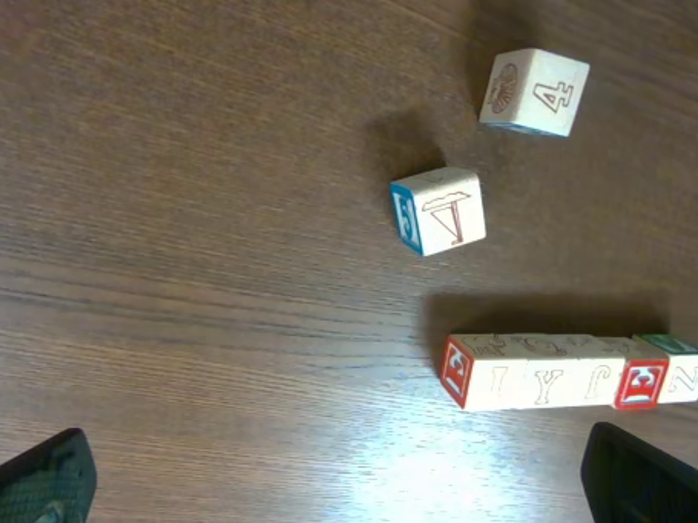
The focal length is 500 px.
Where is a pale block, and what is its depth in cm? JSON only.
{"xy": [536, 85], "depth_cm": 20.5}
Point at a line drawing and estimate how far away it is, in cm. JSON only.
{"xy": [444, 204], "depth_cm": 21.2}
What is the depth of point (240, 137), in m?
0.213
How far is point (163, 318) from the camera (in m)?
0.229
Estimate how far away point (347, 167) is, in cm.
22.8
